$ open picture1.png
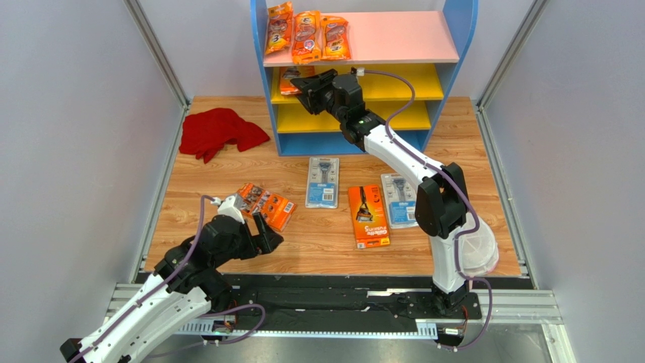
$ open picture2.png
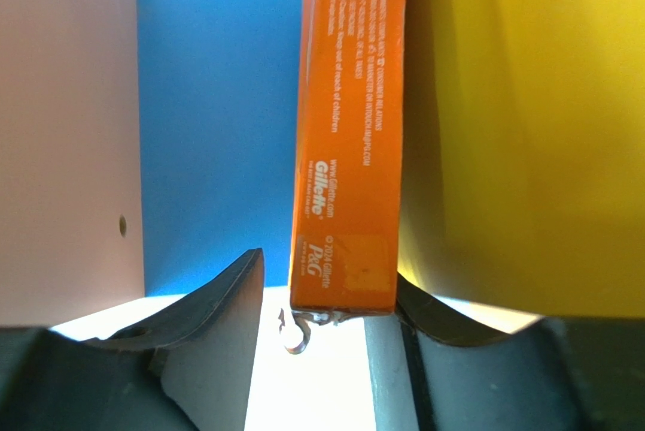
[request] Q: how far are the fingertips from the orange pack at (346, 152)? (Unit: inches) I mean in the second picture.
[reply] 2.6 in.
